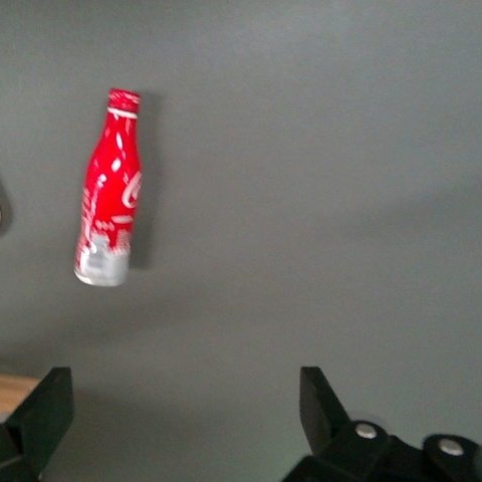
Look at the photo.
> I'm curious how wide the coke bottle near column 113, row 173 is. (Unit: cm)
About 5.0 cm.
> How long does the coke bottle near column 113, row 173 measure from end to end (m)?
About 0.183 m.
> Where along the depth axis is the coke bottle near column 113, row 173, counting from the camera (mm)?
About 348 mm.
